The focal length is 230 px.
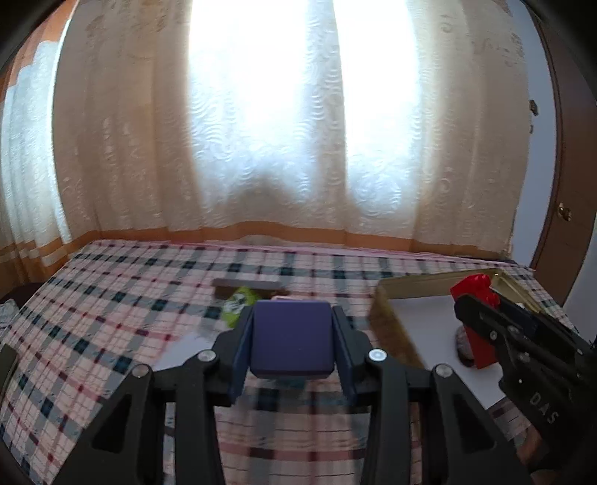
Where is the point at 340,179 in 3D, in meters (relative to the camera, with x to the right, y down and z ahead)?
(0.082, -0.128, 0.364)

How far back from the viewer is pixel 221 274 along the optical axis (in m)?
0.350

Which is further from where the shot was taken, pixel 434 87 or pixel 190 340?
pixel 434 87

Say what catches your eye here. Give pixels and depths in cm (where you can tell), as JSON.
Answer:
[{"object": "green block", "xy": [239, 304]}, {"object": "gold-rimmed tray", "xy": [392, 325], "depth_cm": 20.7}, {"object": "purple block", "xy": [291, 338], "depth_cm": 10.0}]

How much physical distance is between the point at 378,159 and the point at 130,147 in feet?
1.540

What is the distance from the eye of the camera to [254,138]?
369mm

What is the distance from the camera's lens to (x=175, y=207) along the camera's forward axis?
1.313 feet

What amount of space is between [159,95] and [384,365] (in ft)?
1.492

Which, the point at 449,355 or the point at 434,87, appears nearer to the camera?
the point at 449,355

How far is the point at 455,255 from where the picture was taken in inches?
16.92

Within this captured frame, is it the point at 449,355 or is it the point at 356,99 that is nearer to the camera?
the point at 449,355

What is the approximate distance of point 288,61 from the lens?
0.268m

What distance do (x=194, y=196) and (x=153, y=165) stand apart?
0.109 metres

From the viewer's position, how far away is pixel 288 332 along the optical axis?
0.336 ft

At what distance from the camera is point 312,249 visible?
0.420m

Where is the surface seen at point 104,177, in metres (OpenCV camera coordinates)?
(-0.415, -0.173, 0.356)

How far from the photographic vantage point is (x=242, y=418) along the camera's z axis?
0.515 ft

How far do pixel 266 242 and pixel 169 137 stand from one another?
276 mm
